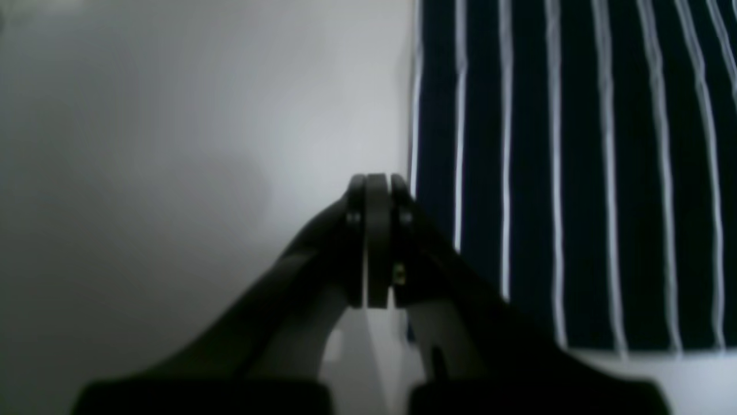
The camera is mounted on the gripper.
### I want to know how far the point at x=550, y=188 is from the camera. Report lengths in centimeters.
17.1 centimeters

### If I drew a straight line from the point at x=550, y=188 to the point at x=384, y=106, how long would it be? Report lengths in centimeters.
10.7 centimeters

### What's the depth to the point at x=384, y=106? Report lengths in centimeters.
19.5 centimeters

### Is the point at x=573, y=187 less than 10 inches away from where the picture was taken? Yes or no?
yes

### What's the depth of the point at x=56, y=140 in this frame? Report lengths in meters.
0.236 meters

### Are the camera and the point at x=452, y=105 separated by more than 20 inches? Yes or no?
no

